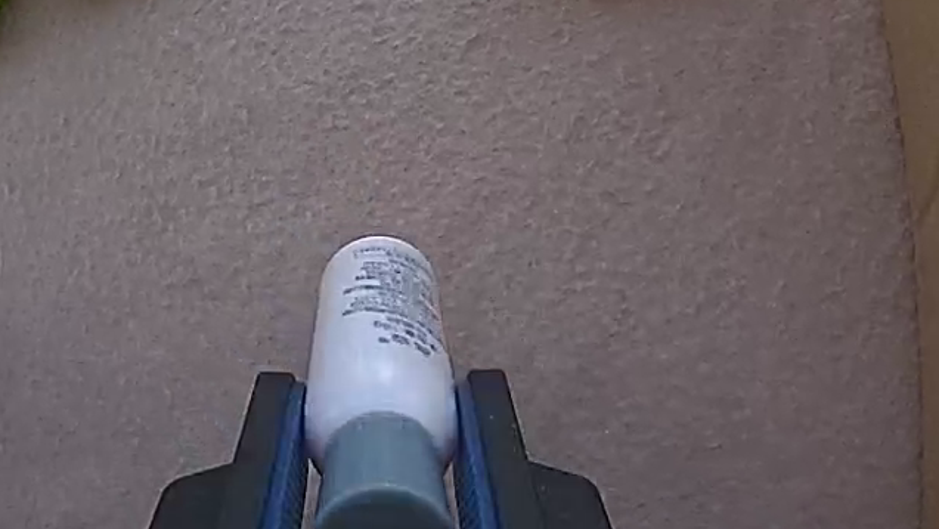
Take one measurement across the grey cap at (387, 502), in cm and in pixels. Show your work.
True size ≈ 1.4 cm
Opposite edges: (318, 502), (446, 502)
Size in pixels = 446 − 318 = 128 px
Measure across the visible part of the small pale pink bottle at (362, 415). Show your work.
True size ≈ 1.9 cm
Opposite edges: (304, 415), (456, 415)
Size in pixels = 456 − 304 = 152 px
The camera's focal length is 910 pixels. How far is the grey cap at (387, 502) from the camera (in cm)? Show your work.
Depth = focal length × true size / size in pixels = 910 × 1.4 / 128 = 10.0 cm
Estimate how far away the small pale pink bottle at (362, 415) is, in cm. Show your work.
Depth = focal length × true size / size in pixels = 910 × 1.9 / 152 = 11.4 cm
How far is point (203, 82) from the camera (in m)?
0.217
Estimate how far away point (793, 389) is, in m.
0.150
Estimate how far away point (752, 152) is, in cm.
17.1
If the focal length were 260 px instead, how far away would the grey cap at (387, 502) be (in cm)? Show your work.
Depth = focal length × true size / size in pixels = 260 × 1.4 / 128 = 2.8 cm
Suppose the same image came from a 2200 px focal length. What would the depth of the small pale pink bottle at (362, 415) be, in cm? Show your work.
Depth = focal length × true size / size in pixels = 2200 × 1.9 / 152 = 27.5 cm
